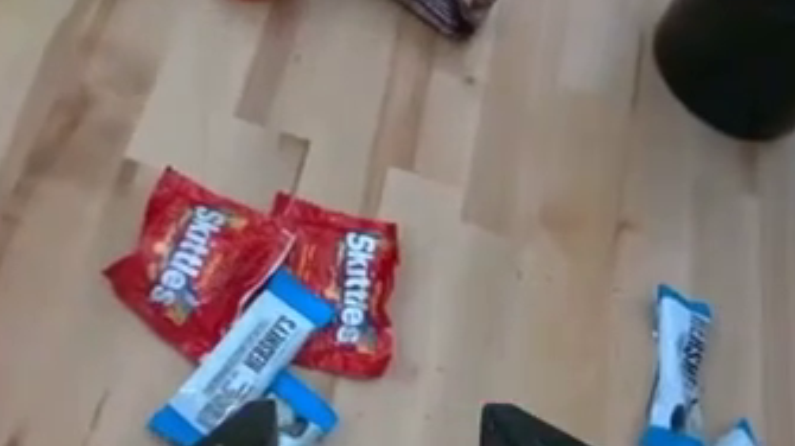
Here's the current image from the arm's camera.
Should a rope on the red wrapper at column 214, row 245 be pulled rightwards to centre it in the frame?
a. no b. yes
-> b
Taking the red wrapper as zero, is the gripper's sideways error toward the camera's left or right?
a. left b. right
-> b
